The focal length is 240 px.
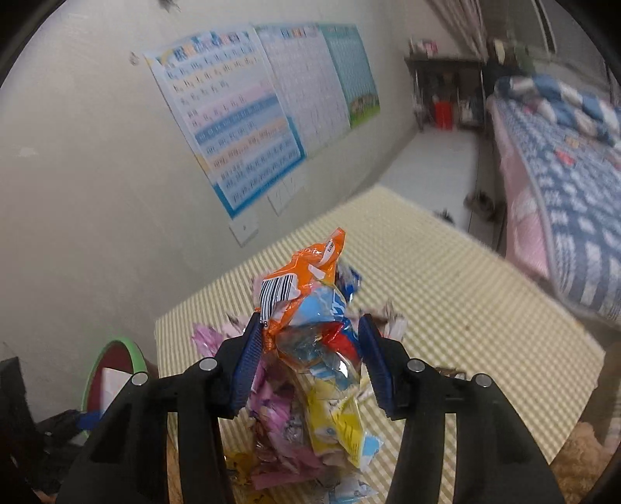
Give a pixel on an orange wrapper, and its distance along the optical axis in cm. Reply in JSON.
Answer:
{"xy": [307, 310], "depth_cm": 11.0}

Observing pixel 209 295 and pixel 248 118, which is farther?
pixel 248 118

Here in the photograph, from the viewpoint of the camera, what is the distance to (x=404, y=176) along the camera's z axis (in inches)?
52.44

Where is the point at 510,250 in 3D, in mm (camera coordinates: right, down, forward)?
(345, -20, 304)

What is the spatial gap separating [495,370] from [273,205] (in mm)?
789

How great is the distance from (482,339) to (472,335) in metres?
0.014

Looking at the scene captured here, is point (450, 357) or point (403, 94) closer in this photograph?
point (450, 357)

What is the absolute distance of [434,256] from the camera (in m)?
0.316

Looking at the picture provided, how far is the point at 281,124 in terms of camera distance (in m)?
0.737

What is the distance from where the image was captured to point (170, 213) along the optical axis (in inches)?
21.54

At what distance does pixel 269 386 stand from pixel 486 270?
1.020 feet

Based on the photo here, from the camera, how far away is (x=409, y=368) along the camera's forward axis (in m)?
0.072

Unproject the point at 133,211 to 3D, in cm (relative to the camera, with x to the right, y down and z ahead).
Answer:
(-43.8, -12.6, 46.2)

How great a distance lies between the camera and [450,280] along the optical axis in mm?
281

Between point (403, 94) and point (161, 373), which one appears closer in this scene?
point (161, 373)

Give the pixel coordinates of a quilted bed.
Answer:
[563,186]

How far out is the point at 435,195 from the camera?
113.5cm

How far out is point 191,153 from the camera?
1.769 ft

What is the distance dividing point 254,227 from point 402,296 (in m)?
0.604
